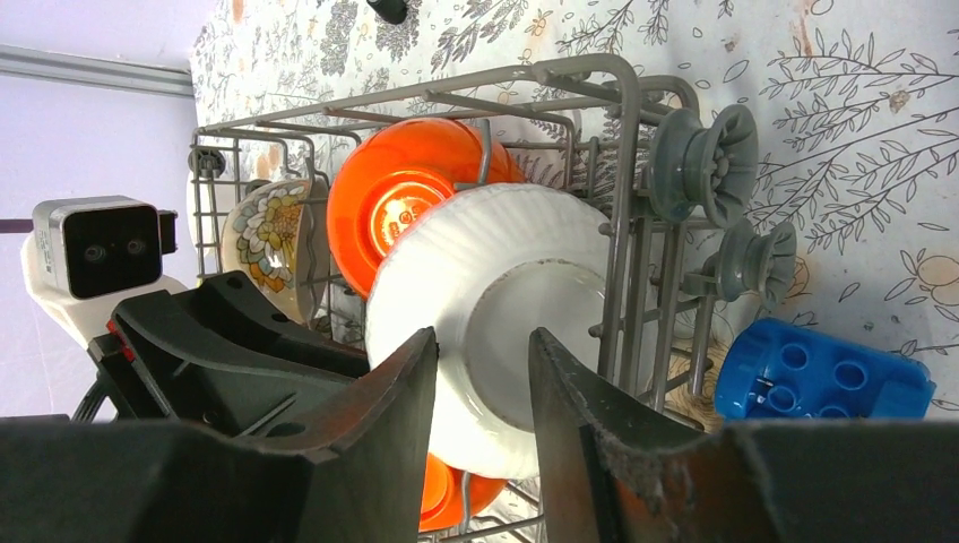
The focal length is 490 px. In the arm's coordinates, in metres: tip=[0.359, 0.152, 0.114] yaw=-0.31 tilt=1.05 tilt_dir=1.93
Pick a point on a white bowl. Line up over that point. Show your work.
White bowl: pixel (491, 274)
Spot straight below the gripper: (502, 332)
Gap right in the picture ~ -0.005 m
Gap up in the picture ~ 0.018 m
Picture right, in the arm's axes = (cos(yaw), sin(yaw)) = (cos(-0.31), sin(-0.31)) = (0.952, -0.305)
Picture up, in the arm's axes = (-sin(yaw), cos(yaw)) = (0.305, 0.952)
Move = gap right * picture right + gap up * picture up = -0.005 * (0.952, -0.305) + 0.018 * (0.305, 0.952) = (0.001, 0.019) m
Goal = tip + move = (0.359, 0.152) + (0.001, 0.019) = (0.360, 0.171) m
Length of the move = sqrt(0.001**2 + 0.019**2) = 0.019 m
Lined up before moving (within 0.02 m)? 0.019 < 0.02, so yes
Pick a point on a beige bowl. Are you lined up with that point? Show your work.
Beige bowl: pixel (265, 248)
Spot straight below the gripper: (502, 332)
Gap right in the picture ~ -0.264 m
Gap up in the picture ~ 0.015 m
Picture right, in the arm's axes = (cos(yaw), sin(yaw)) = (cos(-0.31), sin(-0.31)) = (0.952, -0.305)
Picture up, in the arm's axes = (-sin(yaw), cos(yaw)) = (0.305, 0.952)
Move = gap right * picture right + gap up * picture up = -0.264 * (0.952, -0.305) + 0.015 * (0.305, 0.952) = (-0.247, 0.095) m
Goal = tip + move = (0.359, 0.152) + (-0.247, 0.095) = (0.112, 0.247) m
Length of the move = sqrt((-0.247)**2 + 0.095**2) = 0.265 m
Lined up (within 0.02 m)? 0.265 >= 0.02, so no
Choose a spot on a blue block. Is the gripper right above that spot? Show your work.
Blue block: pixel (797, 373)
Spot straight below the gripper: (502, 332)
Gap right in the picture ~ 0.061 m
Gap up in the picture ~ -0.018 m
Picture right, in the arm's axes = (cos(yaw), sin(yaw)) = (cos(-0.31), sin(-0.31)) = (0.952, -0.305)
Picture up, in the arm's axes = (-sin(yaw), cos(yaw)) = (0.305, 0.952)
Move = gap right * picture right + gap up * picture up = 0.061 * (0.952, -0.305) + (-0.018) * (0.305, 0.952) = (0.053, -0.036) m
Goal = tip + move = (0.359, 0.152) + (0.053, -0.036) = (0.412, 0.116) m
Length of the move = sqrt(0.053**2 + (-0.036)**2) = 0.064 m
Lined up (within 0.02 m)? 0.064 >= 0.02, so no
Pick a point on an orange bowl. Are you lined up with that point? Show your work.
Orange bowl: pixel (400, 174)
Spot straight below the gripper: (502, 332)
Gap right in the picture ~ -0.093 m
Gap up in the picture ~ 0.056 m
Picture right, in the arm's axes = (cos(yaw), sin(yaw)) = (cos(-0.31), sin(-0.31)) = (0.952, -0.305)
Picture up, in the arm's axes = (-sin(yaw), cos(yaw)) = (0.305, 0.952)
Move = gap right * picture right + gap up * picture up = -0.093 * (0.952, -0.305) + 0.056 * (0.305, 0.952) = (-0.071, 0.082) m
Goal = tip + move = (0.359, 0.152) + (-0.071, 0.082) = (0.288, 0.234) m
Length of the move = sqrt((-0.071)**2 + 0.082**2) = 0.108 m
Lined up (within 0.02 m)? 0.108 >= 0.02, so no
